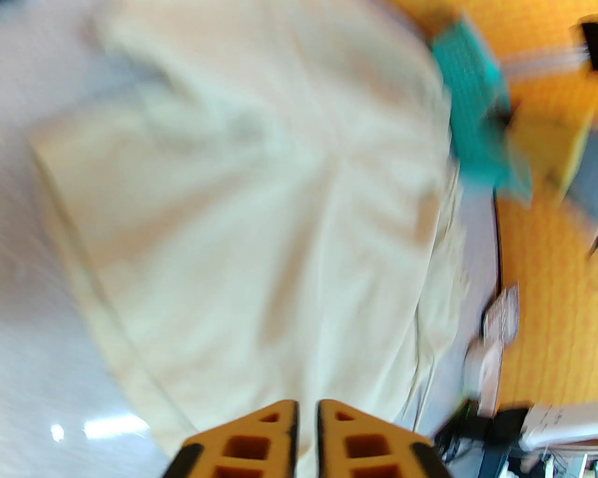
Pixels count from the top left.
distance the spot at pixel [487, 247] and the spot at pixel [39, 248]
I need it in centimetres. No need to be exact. 66
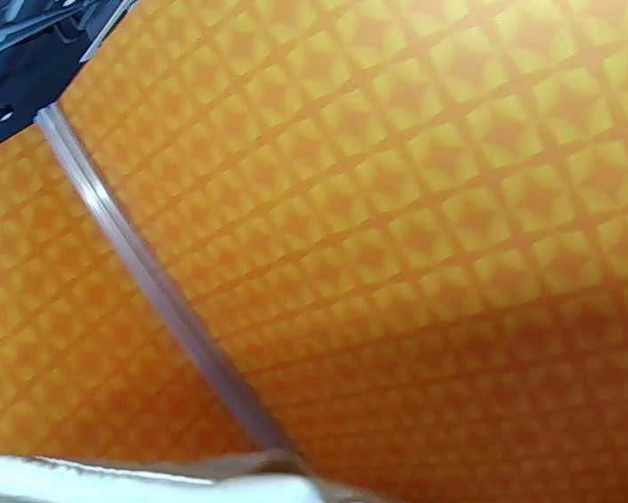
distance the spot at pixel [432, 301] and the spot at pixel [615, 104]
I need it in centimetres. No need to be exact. 31
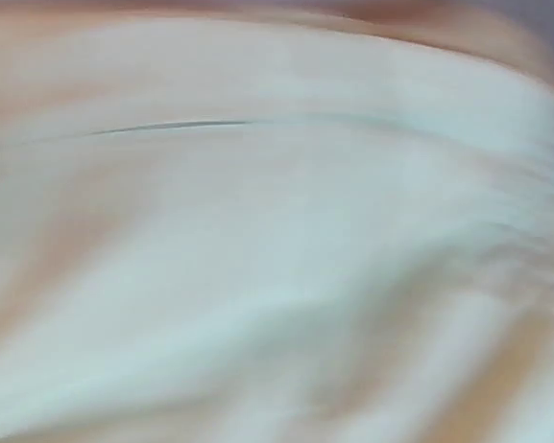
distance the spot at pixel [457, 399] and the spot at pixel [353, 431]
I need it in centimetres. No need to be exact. 5
